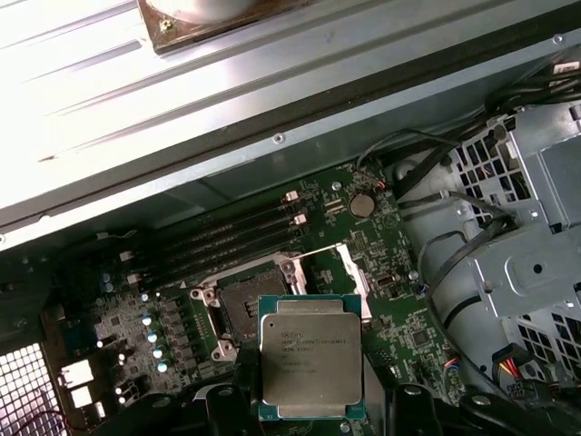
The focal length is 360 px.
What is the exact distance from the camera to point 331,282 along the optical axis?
0.31 meters

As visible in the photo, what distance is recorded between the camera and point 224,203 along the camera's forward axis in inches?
12.10

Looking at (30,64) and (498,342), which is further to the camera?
(30,64)

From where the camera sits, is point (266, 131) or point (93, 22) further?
point (93, 22)

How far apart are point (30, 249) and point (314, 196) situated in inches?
8.37

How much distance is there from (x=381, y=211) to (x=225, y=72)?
0.19 m

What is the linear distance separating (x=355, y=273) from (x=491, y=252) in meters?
0.10

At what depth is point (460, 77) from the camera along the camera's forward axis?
0.17 meters

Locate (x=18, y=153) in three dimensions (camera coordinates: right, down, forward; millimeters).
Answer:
(-252, -64, 329)

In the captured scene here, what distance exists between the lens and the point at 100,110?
329mm

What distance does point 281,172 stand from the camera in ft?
0.87

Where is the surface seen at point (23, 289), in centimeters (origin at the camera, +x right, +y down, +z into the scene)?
(-18.2, 4.5, 24.1)

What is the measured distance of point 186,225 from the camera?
0.31 meters

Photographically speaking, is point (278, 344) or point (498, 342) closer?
point (278, 344)

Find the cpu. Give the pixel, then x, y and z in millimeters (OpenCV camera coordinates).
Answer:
[310,368], at (9, 61, 150)

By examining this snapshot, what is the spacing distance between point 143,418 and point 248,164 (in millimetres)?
149

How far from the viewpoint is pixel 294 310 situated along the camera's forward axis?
159 mm

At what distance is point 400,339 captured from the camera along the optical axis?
0.998 ft
